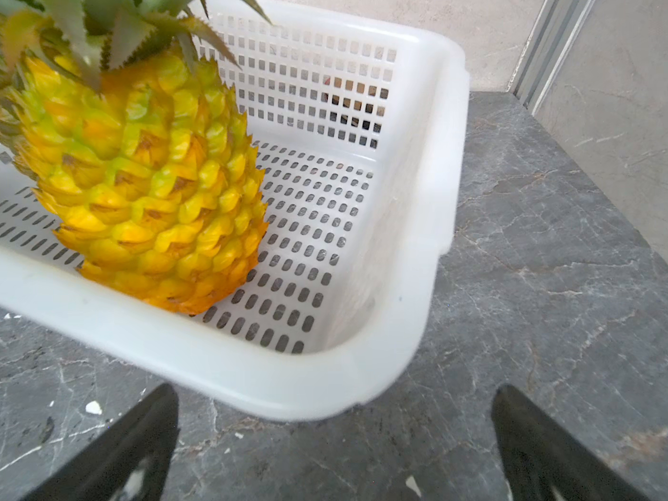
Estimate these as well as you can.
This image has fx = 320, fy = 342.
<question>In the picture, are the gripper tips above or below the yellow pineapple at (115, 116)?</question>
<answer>The gripper tips appear below the yellow pineapple at (115, 116) in the picture.</answer>
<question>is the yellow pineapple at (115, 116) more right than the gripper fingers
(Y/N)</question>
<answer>N</answer>
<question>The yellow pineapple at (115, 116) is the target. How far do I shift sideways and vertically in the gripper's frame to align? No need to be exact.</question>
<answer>Move the gripper 0.08 m to the left and 0.07 m up.</answer>
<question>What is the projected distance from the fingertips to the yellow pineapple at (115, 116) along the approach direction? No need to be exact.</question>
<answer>The yellow pineapple at (115, 116): 0.05 m.</answer>
